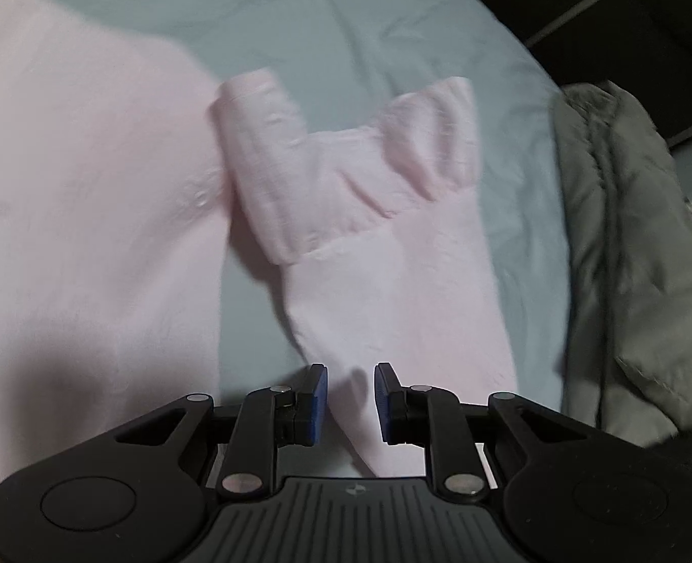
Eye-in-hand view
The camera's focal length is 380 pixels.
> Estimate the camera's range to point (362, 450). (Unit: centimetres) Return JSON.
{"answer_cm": 16.7}
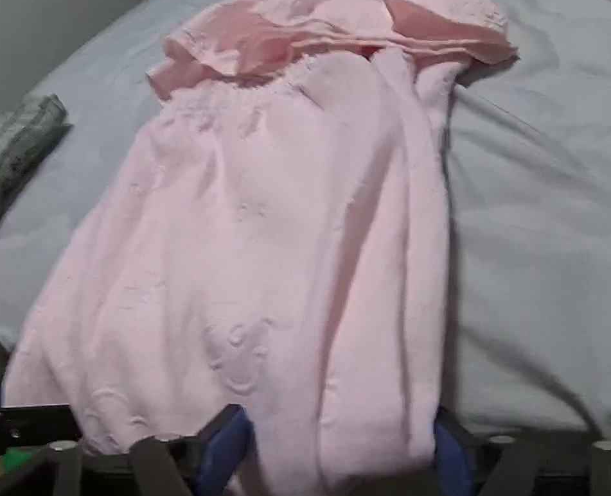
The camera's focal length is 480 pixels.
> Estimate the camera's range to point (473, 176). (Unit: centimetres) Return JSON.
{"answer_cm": 19.7}
